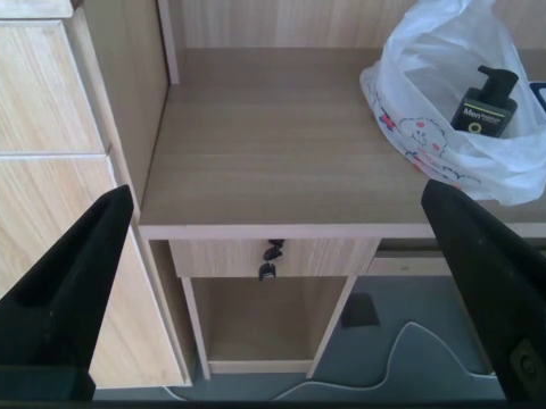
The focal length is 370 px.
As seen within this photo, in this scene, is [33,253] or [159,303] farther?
[159,303]

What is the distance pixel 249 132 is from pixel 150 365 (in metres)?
0.571

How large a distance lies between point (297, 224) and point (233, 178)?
4.47 inches

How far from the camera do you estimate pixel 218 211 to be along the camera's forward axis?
47.6cm

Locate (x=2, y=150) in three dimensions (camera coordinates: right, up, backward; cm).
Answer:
(-27.4, 5.5, -35.6)

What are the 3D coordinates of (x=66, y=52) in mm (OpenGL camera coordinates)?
(-168, 123, -291)

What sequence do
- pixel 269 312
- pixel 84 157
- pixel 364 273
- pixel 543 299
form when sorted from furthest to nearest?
pixel 269 312 > pixel 364 273 > pixel 84 157 > pixel 543 299

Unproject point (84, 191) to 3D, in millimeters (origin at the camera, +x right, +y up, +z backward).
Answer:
(-213, 14, -405)

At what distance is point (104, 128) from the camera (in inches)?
14.15

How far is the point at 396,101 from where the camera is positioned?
550 millimetres

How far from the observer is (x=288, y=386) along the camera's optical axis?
100.6 cm

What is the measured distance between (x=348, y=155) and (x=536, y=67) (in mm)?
512

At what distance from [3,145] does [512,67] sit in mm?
678

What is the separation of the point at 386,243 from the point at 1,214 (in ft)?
1.685

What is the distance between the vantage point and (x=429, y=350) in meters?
1.102

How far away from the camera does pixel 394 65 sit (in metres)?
0.570

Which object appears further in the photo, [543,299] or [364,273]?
[364,273]

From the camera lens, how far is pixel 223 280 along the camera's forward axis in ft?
3.447

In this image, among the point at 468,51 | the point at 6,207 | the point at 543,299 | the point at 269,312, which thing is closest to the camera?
the point at 543,299

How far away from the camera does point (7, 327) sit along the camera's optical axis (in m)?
0.070

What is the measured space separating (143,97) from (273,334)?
0.705 meters

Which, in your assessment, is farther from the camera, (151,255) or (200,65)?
(200,65)

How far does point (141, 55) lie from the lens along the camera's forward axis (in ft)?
1.552
